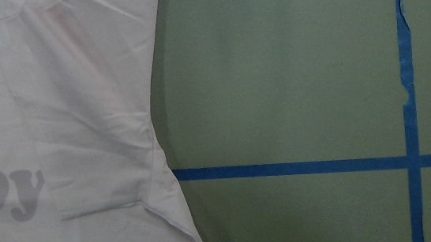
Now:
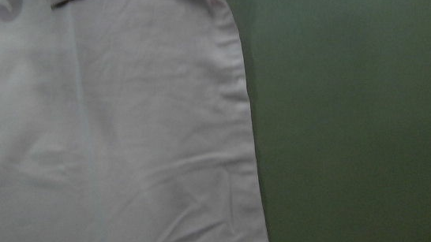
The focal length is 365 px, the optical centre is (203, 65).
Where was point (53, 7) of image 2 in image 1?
[62, 219]
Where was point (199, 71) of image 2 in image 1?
out of view
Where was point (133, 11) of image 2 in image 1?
[131, 233]
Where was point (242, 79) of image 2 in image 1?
out of view
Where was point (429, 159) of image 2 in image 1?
out of view
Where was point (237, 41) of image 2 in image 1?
out of view
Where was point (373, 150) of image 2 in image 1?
out of view
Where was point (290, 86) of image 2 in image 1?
out of view
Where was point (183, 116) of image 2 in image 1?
out of view
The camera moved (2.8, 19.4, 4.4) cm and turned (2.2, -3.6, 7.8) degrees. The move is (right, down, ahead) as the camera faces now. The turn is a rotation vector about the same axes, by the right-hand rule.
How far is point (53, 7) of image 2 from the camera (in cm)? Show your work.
Match in image 1: (62, 219)
Lens distortion: small
Without the rotation = (62, 219) rotated by (-2.2, 3.6, -7.8) degrees = (108, 249)
Shift in y = 249 - 7 = 242 px
Pixels from centre = 249 - 65 = 184 px
Depth = (focal length · move down - pixels from centre · move ahead) / shift = (365 · 19.4 - 184 · 4.4) / 242 = (7081 - 809.6) / 242 = 6271.4 / 242 = 25.9 cm
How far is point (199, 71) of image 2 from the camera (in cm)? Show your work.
Match in image 1: out of view, so can't triangulate
Estimated depth ≈ 24.8 cm
